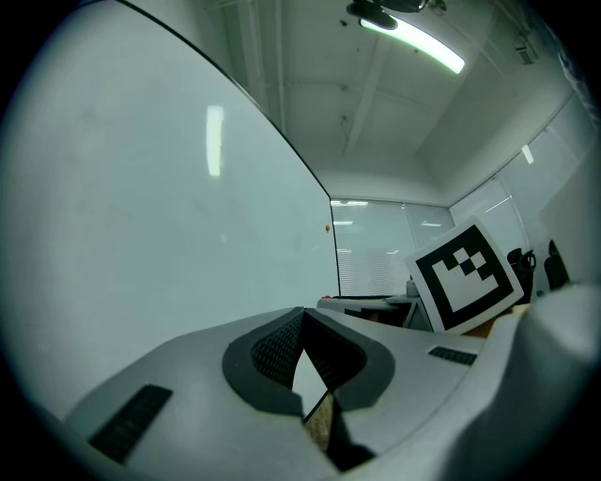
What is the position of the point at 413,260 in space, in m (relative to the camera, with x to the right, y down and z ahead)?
(0.080, 0.015, 0.086)

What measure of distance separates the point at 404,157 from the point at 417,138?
47.9 centimetres

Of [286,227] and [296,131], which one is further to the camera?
[296,131]

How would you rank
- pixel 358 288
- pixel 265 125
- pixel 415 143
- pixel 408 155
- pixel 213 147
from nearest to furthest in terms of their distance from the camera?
pixel 213 147
pixel 265 125
pixel 358 288
pixel 415 143
pixel 408 155

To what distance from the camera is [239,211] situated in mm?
236

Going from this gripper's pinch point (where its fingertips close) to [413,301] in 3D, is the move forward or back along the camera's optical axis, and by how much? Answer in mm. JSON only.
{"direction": "back", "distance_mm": 22}

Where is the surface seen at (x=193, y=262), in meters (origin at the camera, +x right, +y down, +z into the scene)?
(-0.138, 0.029, 0.155)

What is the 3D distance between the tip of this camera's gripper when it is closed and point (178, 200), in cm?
20.0

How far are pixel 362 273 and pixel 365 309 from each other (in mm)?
1796

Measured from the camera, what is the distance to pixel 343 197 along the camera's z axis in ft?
6.474

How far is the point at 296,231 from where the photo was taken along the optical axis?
395 millimetres

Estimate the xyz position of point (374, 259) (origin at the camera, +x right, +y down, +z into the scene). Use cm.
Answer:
(97.2, 27.1, 177.3)

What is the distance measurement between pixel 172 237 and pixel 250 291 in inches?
5.67

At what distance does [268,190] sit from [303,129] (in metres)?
2.460

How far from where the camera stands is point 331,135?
2.157 m

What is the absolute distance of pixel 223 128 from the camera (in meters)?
0.217

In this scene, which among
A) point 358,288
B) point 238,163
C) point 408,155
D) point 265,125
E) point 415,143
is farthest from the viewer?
point 408,155

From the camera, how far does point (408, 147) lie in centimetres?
219.8

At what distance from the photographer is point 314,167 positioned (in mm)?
2106

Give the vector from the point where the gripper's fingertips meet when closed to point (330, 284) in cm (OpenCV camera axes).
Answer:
(10.6, 12.6, 43.9)

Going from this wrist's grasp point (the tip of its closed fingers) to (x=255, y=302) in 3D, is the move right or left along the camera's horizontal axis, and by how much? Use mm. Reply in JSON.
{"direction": "left", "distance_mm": 88}

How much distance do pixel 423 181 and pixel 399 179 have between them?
653 millimetres

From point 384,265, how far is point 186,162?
2100 mm

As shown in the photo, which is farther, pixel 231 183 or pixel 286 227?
pixel 286 227

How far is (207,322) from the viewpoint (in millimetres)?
150

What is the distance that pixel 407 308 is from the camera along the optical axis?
93 millimetres

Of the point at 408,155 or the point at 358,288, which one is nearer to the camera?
the point at 358,288
